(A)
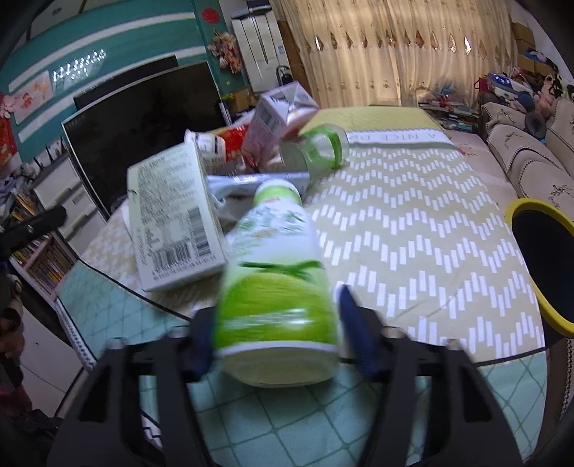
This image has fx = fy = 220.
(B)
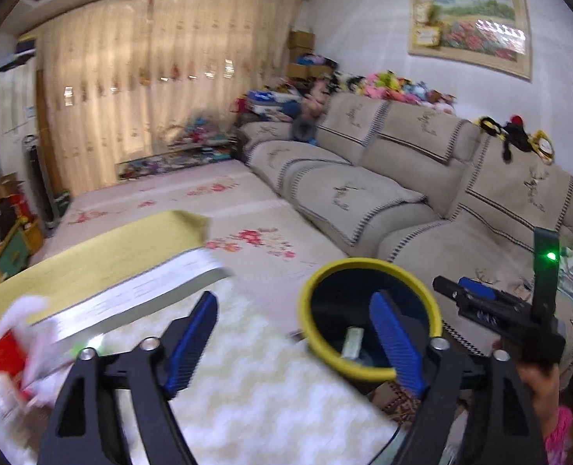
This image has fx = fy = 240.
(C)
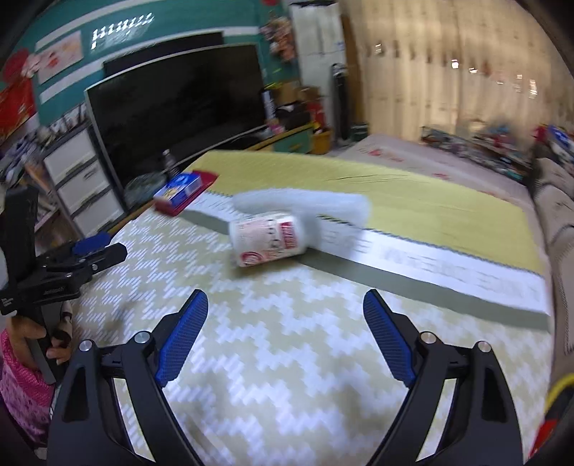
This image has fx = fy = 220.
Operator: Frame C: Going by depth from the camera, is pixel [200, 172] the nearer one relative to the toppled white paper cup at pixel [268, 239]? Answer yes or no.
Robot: no
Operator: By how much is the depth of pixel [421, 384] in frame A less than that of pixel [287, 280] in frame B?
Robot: 95.5 centimetres
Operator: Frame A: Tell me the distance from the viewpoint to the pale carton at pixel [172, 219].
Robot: 15.1 centimetres
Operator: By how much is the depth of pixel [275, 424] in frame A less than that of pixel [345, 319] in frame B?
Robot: 39.8 centimetres
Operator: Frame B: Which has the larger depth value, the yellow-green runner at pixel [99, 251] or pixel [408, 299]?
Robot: pixel [408, 299]
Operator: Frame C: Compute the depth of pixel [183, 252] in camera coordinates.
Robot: 25.6 centimetres
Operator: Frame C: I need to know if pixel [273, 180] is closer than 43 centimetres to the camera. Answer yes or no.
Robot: yes
